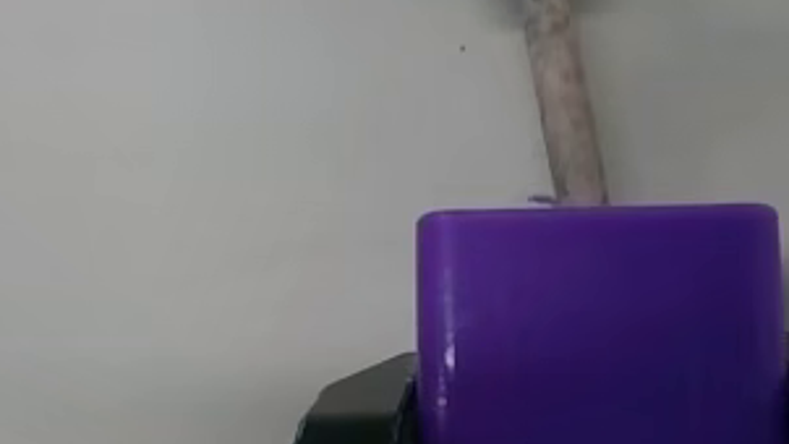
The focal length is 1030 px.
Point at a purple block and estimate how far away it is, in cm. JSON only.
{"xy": [599, 346], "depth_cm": 7.9}
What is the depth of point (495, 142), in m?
0.107
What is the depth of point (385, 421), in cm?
7.7
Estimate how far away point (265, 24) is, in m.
0.113
